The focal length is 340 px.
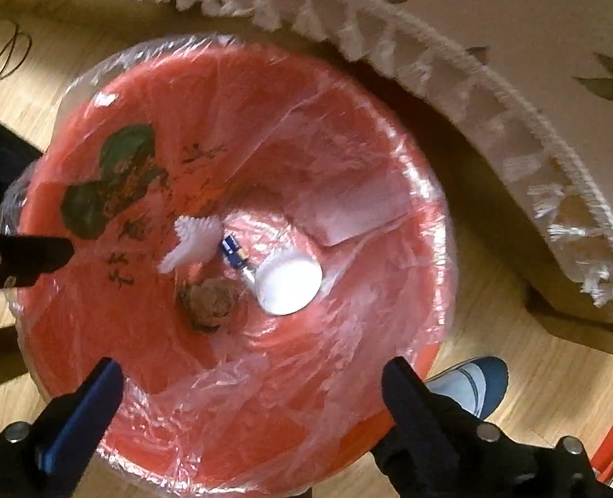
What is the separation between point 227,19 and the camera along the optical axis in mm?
186

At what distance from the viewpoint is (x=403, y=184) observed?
0.647ft

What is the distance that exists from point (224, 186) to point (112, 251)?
15.5 centimetres

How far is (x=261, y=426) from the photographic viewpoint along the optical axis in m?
0.233

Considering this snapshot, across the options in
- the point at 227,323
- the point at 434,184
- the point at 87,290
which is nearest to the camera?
the point at 434,184

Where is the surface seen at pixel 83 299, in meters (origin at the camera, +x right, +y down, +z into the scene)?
(-0.184, 0.041, 0.240)

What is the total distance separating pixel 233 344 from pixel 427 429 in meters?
0.353

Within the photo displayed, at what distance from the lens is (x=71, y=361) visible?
0.675 ft

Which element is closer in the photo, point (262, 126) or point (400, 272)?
point (400, 272)

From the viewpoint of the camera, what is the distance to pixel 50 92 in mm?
470

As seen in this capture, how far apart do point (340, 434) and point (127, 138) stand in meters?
0.258

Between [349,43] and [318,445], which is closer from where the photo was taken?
[349,43]

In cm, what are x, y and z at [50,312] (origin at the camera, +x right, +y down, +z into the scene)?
(-18.9, 4.6, 20.1)

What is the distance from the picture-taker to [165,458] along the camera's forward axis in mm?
197

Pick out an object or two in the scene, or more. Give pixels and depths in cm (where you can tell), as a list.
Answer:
- white foam net (193, 241)
- white paper bowl (290, 285): 44.1 cm
- white fringe (477, 82): 12.7 cm

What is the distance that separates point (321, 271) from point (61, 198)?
0.300m

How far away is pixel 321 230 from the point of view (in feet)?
1.248

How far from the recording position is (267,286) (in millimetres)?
443
